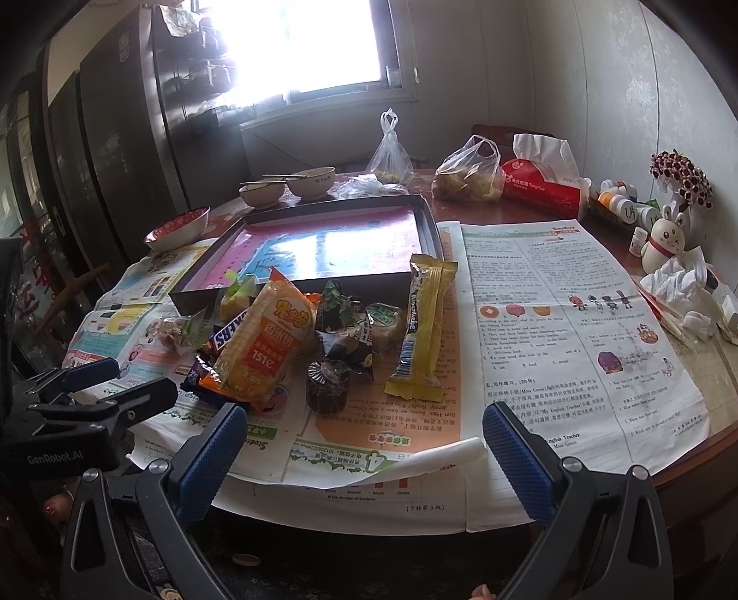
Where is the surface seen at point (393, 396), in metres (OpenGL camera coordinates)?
(0.019, -0.051, -0.194)

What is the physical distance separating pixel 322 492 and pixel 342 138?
147.1 cm

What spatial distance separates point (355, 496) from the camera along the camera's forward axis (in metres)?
0.142

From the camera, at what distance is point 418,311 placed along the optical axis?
0.659 ft

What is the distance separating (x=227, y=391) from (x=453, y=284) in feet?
0.752

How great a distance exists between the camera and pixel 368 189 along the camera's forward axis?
0.462 metres

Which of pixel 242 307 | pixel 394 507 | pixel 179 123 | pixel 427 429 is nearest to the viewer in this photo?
pixel 394 507

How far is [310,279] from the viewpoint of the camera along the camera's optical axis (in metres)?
0.244

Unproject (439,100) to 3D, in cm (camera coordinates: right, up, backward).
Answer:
(35.3, 107.1, -101.7)

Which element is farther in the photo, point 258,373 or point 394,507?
point 258,373

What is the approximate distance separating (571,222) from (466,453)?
0.423m

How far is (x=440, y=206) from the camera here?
46.5 cm

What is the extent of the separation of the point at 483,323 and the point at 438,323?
63 millimetres

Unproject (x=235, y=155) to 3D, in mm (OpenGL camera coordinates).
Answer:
(-654, 838, -1123)

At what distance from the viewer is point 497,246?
0.337m

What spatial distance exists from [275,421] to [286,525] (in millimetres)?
75

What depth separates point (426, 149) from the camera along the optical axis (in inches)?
47.07

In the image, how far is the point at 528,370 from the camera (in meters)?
0.191

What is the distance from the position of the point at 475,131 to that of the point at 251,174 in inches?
45.24

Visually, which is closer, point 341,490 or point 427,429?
point 341,490

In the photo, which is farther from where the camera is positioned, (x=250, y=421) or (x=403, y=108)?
(x=403, y=108)

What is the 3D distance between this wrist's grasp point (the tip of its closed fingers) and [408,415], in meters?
0.063

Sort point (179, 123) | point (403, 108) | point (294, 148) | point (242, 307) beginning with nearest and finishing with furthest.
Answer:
point (242, 307), point (179, 123), point (403, 108), point (294, 148)

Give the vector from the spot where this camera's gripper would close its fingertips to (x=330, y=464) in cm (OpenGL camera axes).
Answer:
(-2.3, -5.0, -2.8)

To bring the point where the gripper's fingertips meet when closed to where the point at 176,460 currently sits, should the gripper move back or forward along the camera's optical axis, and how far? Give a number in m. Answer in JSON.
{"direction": "back", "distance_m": 0.065}

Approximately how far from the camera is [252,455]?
0.537 feet

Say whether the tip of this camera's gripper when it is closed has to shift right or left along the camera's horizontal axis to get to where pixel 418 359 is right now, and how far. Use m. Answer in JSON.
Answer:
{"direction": "right", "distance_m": 0.034}
